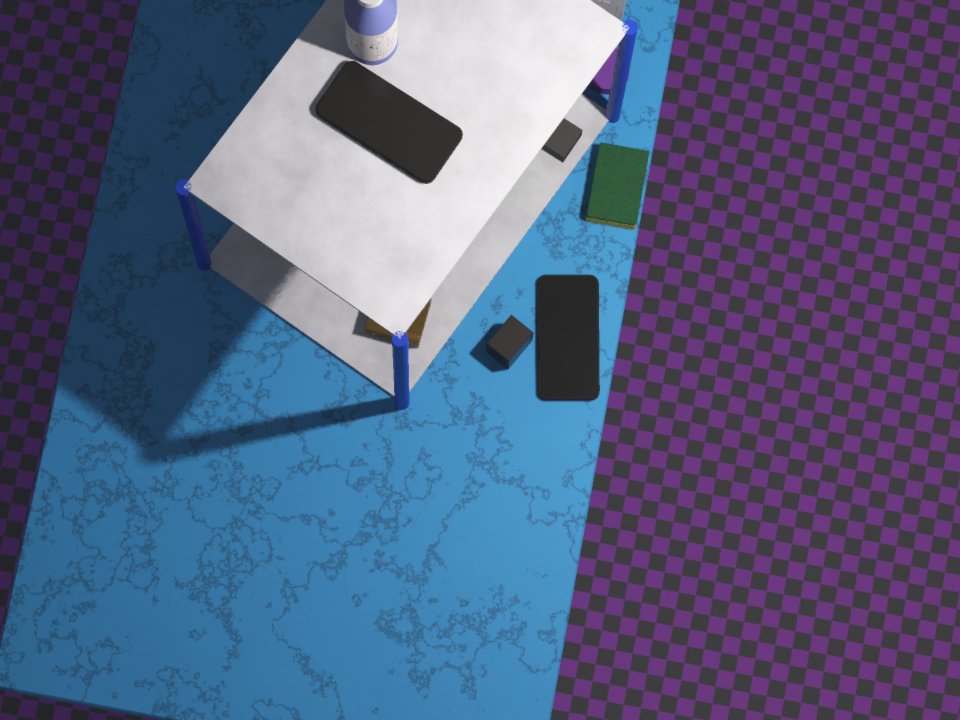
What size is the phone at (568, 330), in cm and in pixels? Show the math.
Physical span ~ 14.5 cm
Opposite edges: (568, 275), (568, 400)
Apparent span = 400 - 275 = 125 px
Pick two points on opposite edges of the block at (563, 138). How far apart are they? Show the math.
Physical span ~ 4.3 cm
Opposite edges: (552, 155), (573, 124)
Apparent span = sqrt((573 - 552)**2 + (155 - 124)**2) = 37 px
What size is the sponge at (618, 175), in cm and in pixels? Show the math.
Physical span ~ 9.4 cm
Opposite edges: (610, 225), (624, 147)
Apparent span = sqrt((624 - 610)**2 + (225 - 147)**2) = 79 px
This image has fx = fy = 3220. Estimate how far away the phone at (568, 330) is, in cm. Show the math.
Depth = focal length * physical span / apparent span = 3220 * 14.5 / 125 = 373.5 cm
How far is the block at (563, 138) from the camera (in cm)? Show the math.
Depth = focal length * physical span / apparent span = 3220 * 4.3 / 37 = 374.2 cm
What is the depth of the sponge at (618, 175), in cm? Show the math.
Depth = focal length * physical span / apparent span = 3220 * 9.4 / 79 = 383.1 cm
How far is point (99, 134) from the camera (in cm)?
447.0
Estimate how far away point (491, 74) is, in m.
3.398
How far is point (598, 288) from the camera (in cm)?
367.5
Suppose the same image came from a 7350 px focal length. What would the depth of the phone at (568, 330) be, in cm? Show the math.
Depth = focal length * physical span / apparent span = 7350 * 14.5 / 125 = 852.6 cm
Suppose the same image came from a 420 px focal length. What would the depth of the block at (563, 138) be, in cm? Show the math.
Depth = focal length * physical span / apparent span = 420 * 4.3 / 37 = 48.8 cm
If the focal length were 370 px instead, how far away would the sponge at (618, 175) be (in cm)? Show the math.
Depth = focal length * physical span / apparent span = 370 * 9.4 / 79 = 44.0 cm
